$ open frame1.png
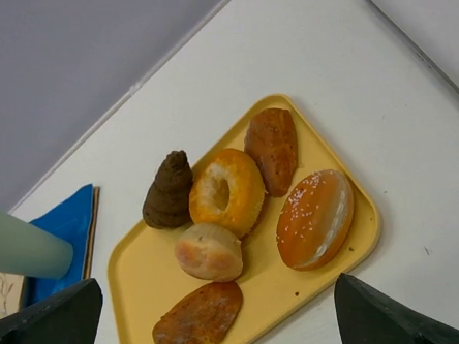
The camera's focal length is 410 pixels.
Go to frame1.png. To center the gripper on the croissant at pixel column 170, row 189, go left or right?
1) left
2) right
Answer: 1)
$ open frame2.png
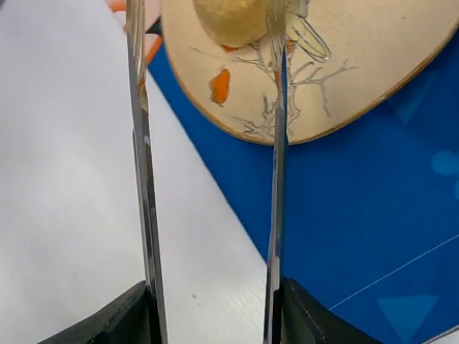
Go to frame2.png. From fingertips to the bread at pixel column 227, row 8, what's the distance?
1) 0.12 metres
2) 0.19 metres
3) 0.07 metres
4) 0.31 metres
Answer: 2)
